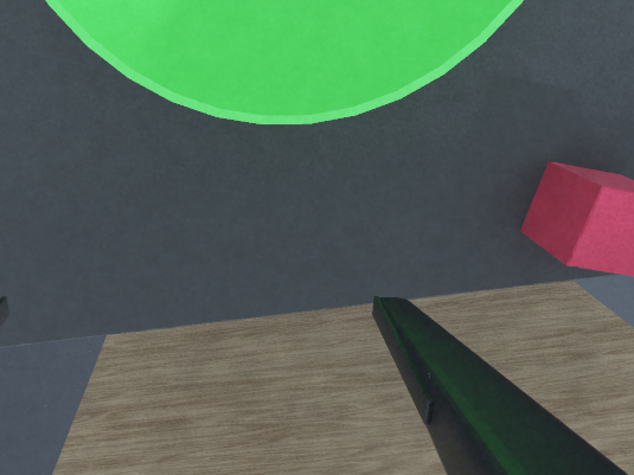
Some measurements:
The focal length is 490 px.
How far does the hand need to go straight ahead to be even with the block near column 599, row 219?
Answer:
Something like 7.8 centimeters.
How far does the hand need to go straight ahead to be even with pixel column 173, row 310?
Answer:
Something like 11.2 centimeters.
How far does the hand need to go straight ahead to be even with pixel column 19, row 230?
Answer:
Something like 11.0 centimeters.
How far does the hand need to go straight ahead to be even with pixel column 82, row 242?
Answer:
Something like 11.1 centimeters.
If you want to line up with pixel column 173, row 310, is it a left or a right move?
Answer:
That's left.
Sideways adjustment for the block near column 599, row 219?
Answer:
Maybe 14.9 centimeters right.
